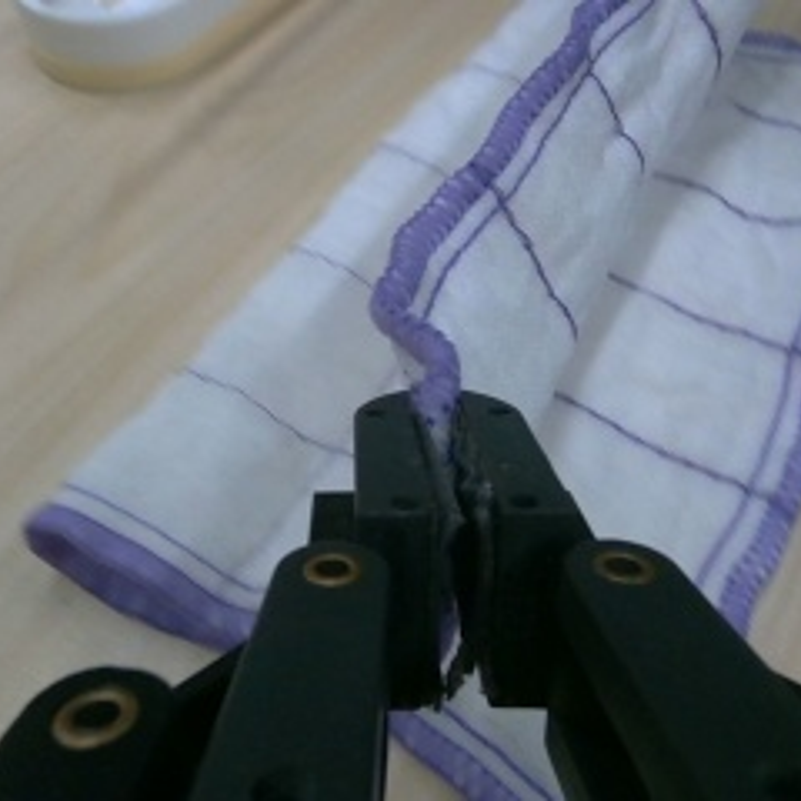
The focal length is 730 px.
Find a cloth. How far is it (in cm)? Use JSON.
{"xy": [605, 221], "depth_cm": 20.2}
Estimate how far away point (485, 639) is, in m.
0.080
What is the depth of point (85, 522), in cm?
14.9
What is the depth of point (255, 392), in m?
0.176
